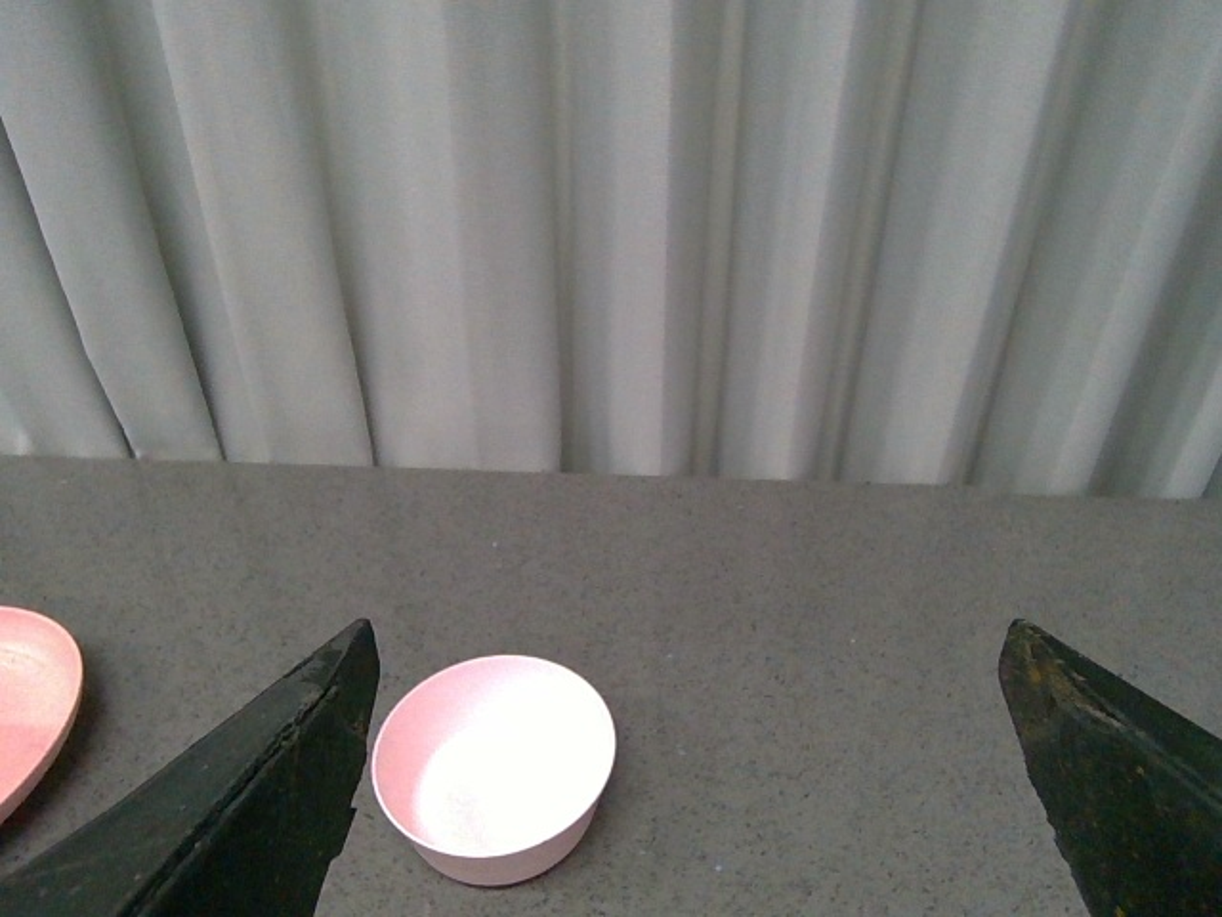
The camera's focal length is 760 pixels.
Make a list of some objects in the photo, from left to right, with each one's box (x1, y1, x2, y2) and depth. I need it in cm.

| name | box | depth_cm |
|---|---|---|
| pink plate | [0, 606, 82, 821] | 46.7 |
| grey curtain | [0, 0, 1222, 497] | 60.4 |
| pink plate | [372, 655, 615, 886] | 42.4 |

